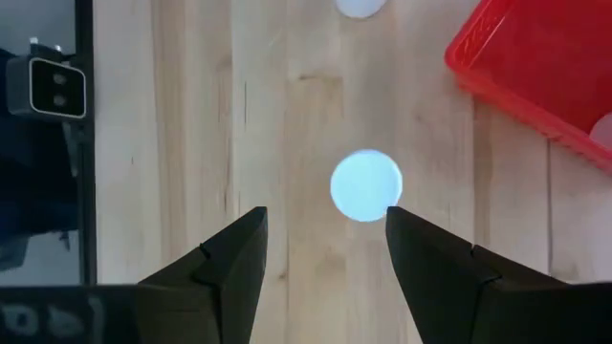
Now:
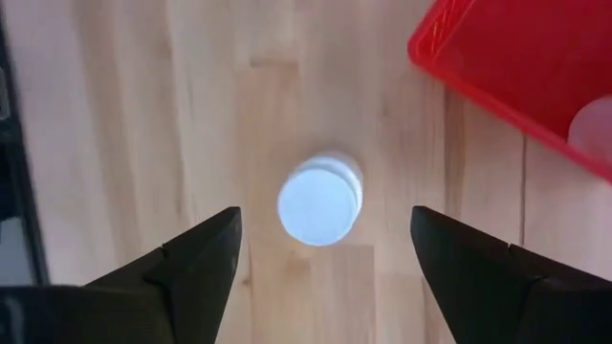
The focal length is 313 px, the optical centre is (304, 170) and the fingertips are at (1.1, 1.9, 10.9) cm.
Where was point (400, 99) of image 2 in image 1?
[432, 109]
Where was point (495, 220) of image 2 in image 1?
[523, 223]
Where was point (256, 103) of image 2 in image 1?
[303, 113]
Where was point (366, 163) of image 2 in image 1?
[401, 168]
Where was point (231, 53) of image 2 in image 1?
[283, 68]
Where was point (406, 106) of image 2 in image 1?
[438, 115]
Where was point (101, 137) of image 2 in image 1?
[162, 138]
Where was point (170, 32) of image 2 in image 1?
[232, 48]
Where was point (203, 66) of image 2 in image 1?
[258, 79]
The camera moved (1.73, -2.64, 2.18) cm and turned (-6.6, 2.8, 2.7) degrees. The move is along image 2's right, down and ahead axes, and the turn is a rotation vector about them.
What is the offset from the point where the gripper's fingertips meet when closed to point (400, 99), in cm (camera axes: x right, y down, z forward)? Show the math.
Match in image 1: (432, 109)
Lens distortion: small
Corrected for the turn = (432, 109) rotated by (6.6, -2.8, -2.7) degrees = (414, 66)
Disparity in y = 66 - 99 = -33 px
Pixels from centre = 66 - 170 = -104 px
Depth = (focal length * move down - pixels from centre * move ahead) / disparity = (313 * (-2.64) - (-104) * 2.18) / (-33) = (-826.32 - (-226.72)) / (-33) = -599.6 / (-33) = 18.2 cm
Right of the camera = (x - centre x) * depth / focal length = (400 - 304) * 18.2 / 313 = 5.6 cm
Down from the camera = (y - centre y) * depth / focal length = (99 - 170) * 18.2 / 313 = -4.1 cm
From the fingertips = (right, down, depth) - fingertips = (5.6, -4.1, 18.2) - (1.1, 1.9, 10.9) = (4.5, -6.0, 7.3) cm
Between the fingers? no
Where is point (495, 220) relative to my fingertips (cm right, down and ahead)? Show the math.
Match in image 1: (523, 223)
Lens distortion: small
Corrected for the turn = (523, 223) rotated by (6.6, -2.8, -2.7) degrees = (500, 176)
Disparity in y = 176 - 220 = -44 px
Pixels from centre = 176 - 170 = 6 px
Depth = (focal length * move down - pixels from centre * move ahead) / disparity = (313 * (-2.64) - 6 * 2.18) / (-44) = (-826.32 - 13.08) / (-44) = -839.4 / (-44) = 19.1 cm
Right of the camera: about 11.8 cm
Down from the camera: about 3.1 cm
From the fingertips = (right, down, depth) - fingertips = (11.8, 3.1, 19.1) - (1.1, 1.9, 10.9) = (10.7, 1.2, 8.2) cm
Between the fingers? no
